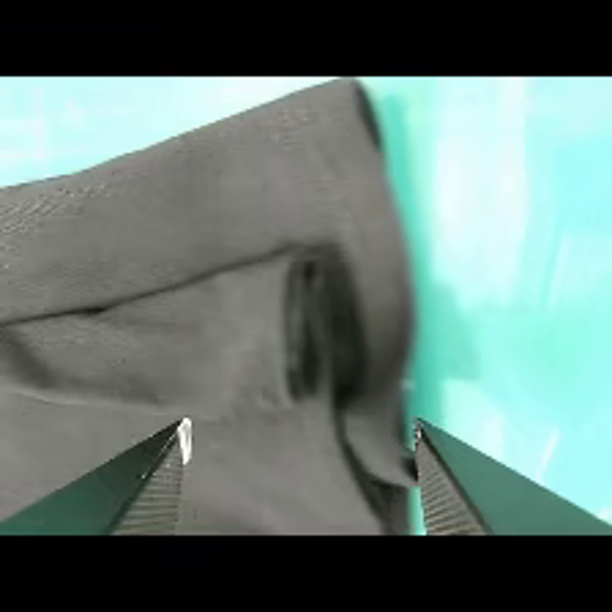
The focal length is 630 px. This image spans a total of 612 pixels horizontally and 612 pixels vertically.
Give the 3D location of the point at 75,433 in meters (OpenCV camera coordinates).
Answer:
(-0.088, 0.043, 0.288)

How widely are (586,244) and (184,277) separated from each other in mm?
139

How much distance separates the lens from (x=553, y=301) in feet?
0.64

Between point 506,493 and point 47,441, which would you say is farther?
point 47,441

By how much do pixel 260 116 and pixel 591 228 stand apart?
0.362ft

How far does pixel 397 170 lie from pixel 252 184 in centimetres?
5.0

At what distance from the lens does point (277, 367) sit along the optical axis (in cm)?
22.5

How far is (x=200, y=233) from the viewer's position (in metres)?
0.23

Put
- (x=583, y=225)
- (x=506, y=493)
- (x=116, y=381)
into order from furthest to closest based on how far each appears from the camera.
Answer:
(x=116, y=381) > (x=583, y=225) > (x=506, y=493)

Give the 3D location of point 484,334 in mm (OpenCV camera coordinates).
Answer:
(71, -2, 205)

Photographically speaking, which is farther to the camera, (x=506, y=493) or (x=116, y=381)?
(x=116, y=381)

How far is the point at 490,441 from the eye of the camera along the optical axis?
0.21 m

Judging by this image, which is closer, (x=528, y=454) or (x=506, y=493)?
(x=506, y=493)

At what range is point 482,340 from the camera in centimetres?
20.5

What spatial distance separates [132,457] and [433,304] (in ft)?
0.38

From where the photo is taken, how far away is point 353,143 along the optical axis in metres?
0.20

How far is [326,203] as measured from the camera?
0.685ft

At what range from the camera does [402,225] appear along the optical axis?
0.20 m

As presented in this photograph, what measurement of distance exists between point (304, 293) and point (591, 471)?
11.0 centimetres

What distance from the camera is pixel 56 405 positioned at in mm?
287

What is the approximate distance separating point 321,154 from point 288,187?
0.62 inches

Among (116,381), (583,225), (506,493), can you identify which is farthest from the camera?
(116,381)

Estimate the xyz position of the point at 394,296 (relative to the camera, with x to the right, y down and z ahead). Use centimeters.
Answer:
(4.3, -1.5, 20.9)
